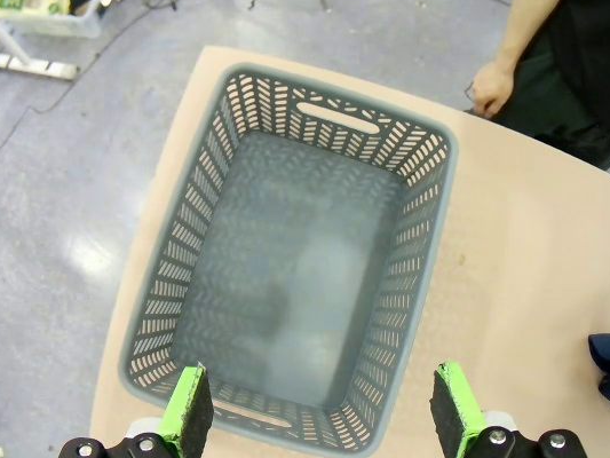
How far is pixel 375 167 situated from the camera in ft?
1.55

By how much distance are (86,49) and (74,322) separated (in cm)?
107.2

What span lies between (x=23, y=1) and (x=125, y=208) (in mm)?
1096

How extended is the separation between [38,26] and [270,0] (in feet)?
3.36

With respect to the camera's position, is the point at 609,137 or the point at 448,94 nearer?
the point at 609,137

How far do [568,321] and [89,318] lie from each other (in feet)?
4.42

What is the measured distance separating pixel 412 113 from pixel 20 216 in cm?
149.0

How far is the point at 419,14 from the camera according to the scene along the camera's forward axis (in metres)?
1.53

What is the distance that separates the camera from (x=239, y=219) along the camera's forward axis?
0.46m

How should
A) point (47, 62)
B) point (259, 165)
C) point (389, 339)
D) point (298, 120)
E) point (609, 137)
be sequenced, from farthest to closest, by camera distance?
point (47, 62) → point (609, 137) → point (259, 165) → point (298, 120) → point (389, 339)

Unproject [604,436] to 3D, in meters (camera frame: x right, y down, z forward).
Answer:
(0.436, 0.297, 0.432)

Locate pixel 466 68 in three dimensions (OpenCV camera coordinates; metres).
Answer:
(0.647, -0.652, 1.501)

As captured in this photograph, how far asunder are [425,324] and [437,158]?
0.617ft

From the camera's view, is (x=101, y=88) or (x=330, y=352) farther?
(x=101, y=88)

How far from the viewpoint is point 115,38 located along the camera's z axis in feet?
4.71

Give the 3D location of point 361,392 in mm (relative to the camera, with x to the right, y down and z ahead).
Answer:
(55, 160, 385)

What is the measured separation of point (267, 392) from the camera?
0.42m

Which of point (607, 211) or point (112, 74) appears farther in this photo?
point (112, 74)

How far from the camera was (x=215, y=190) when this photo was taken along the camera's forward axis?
1.437 ft

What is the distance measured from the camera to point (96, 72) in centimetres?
140.5

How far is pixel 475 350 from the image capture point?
0.45m

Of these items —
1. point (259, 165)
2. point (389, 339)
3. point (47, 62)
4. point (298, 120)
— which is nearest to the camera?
point (389, 339)

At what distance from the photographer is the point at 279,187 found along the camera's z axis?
1.518 feet
